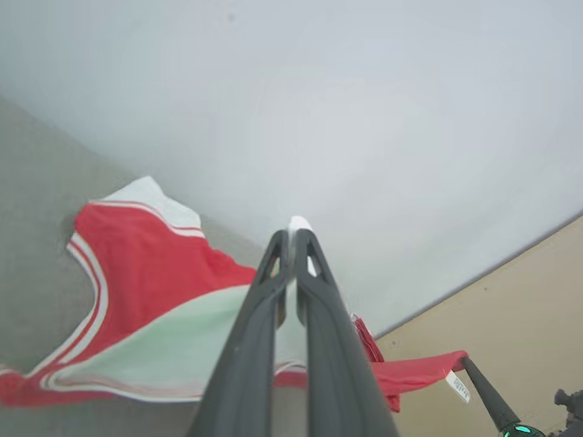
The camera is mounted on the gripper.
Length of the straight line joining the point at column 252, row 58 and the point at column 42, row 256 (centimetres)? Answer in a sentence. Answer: As the crow flies, the point at column 252, row 58 to the point at column 42, row 256 is 44.4 centimetres.
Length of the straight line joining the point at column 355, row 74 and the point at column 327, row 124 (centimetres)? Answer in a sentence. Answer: As the crow flies, the point at column 355, row 74 to the point at column 327, row 124 is 10.9 centimetres.
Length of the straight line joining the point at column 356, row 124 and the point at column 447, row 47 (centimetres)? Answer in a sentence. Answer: As the crow flies, the point at column 356, row 124 to the point at column 447, row 47 is 24.2 centimetres.
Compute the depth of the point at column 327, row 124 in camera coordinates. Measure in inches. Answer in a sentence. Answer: The distance between the lens and the point at column 327, row 124 is 25.6 inches.
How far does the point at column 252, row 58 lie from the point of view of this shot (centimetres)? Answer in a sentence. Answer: Measured from the camera, the point at column 252, row 58 is 52.3 centimetres away.
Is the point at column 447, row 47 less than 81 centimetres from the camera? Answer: Yes
